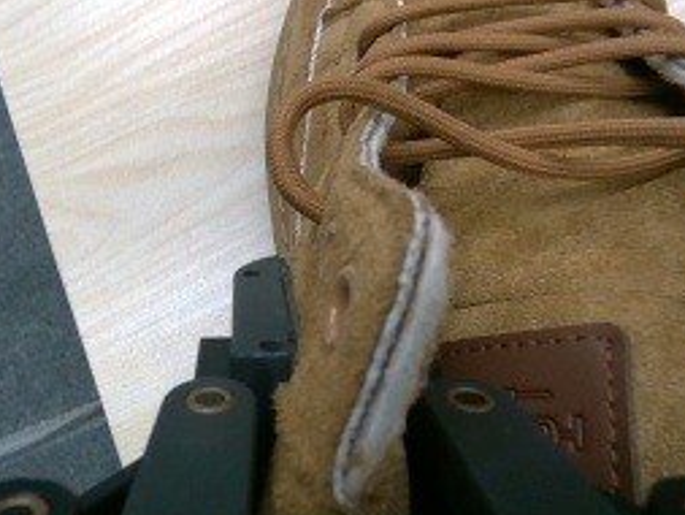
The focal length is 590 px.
How far is the surface at (20, 367) from where the picture was taken?
1) 60 centimeters
2) 85 centimeters
2
Figure out whether the surface at (193, 60) or the surface at (14, 142) is nearer the camera.
1) the surface at (193, 60)
2) the surface at (14, 142)
1
Estimate depth: the surface at (112, 294).
1) 21 centimeters
2) 10 centimeters
1
If I'm looking through this camera, how far away is the surface at (134, 139)?
1) 22 centimeters
2) 11 centimeters
3) 15 centimeters
4) 8 centimeters
1
Depth reading at the surface at (204, 163)?
1) 22 centimeters
2) 11 centimeters
1
